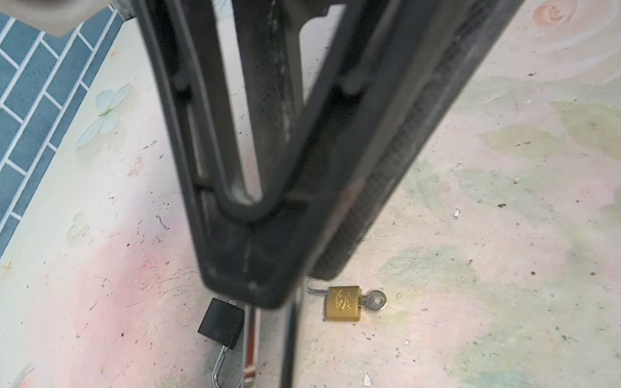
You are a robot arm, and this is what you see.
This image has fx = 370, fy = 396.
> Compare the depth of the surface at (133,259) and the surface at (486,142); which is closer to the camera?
The surface at (486,142)
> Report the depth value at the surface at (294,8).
0.099 meters
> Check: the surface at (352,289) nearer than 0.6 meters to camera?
Yep
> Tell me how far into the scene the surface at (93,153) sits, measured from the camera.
0.481 meters
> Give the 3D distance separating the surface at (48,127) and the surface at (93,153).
0.150 meters
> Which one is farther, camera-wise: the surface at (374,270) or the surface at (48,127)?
The surface at (48,127)
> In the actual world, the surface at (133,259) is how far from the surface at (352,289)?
0.226 meters
